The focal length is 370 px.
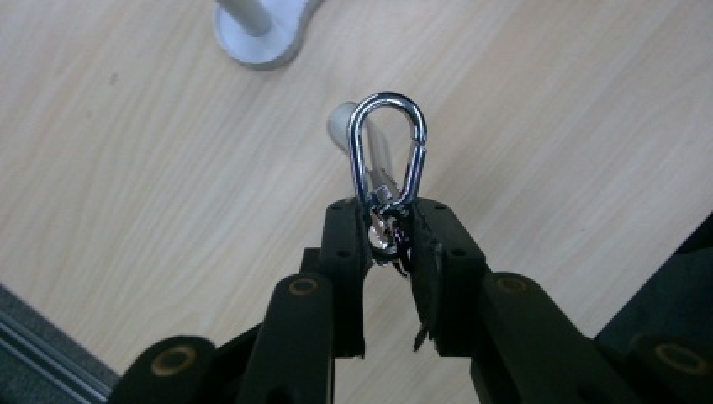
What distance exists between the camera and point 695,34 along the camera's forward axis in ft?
0.773

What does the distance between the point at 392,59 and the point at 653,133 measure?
0.183 meters

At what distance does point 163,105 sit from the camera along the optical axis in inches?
10.43

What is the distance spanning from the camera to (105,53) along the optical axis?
264mm

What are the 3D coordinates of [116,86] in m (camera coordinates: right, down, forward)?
(-0.176, -0.085, 0.266)

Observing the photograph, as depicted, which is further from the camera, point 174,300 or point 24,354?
point 24,354

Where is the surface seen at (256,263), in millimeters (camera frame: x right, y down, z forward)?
(-75, 46, 274)

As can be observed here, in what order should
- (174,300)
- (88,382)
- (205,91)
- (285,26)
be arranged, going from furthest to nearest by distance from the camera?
1. (88,382)
2. (174,300)
3. (205,91)
4. (285,26)

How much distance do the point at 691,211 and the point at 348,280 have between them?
0.953 feet

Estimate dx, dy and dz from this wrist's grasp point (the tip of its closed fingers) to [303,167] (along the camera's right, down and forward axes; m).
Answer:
(-0.048, -0.032, 0.149)

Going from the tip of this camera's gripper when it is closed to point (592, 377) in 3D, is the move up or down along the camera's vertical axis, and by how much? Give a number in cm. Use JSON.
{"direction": "down", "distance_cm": 1.6}

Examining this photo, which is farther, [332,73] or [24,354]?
[24,354]

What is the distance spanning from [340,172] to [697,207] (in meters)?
0.247

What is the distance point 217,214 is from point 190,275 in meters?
0.053

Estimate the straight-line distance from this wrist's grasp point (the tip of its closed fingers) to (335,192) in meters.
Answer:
0.154

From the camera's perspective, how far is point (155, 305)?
0.933ft

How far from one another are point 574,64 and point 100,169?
34.7 centimetres

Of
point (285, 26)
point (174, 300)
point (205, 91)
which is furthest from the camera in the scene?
point (174, 300)

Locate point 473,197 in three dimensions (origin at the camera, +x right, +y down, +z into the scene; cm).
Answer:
(8.2, -0.3, 25.8)

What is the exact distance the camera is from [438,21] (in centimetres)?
24.4

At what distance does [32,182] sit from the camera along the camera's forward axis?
27.9 centimetres

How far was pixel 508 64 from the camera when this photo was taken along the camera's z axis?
0.804ft

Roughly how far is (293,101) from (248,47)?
46mm

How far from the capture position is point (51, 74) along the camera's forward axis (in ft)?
0.880

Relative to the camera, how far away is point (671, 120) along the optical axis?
0.797 ft

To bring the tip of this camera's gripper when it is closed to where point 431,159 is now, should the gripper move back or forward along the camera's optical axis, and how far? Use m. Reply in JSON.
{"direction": "forward", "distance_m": 0.143}

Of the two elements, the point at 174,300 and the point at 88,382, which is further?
the point at 88,382
